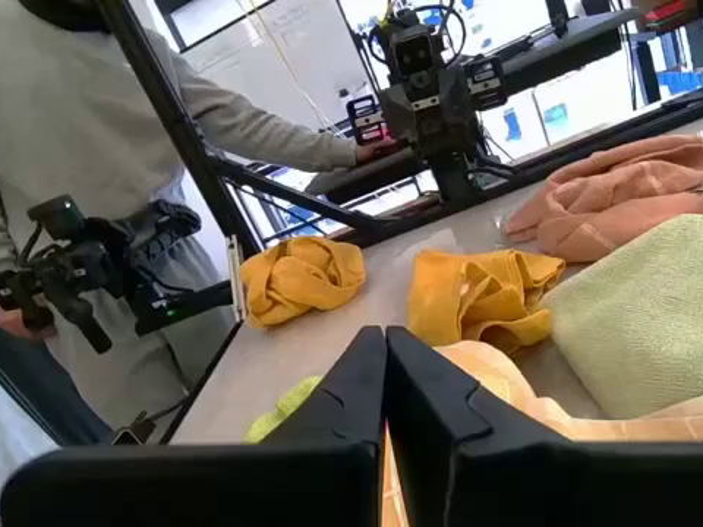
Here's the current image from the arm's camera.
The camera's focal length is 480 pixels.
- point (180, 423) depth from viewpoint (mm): 514
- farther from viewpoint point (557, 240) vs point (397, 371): point (557, 240)
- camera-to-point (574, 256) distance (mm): 449
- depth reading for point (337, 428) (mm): 62
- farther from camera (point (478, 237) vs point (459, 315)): point (478, 237)
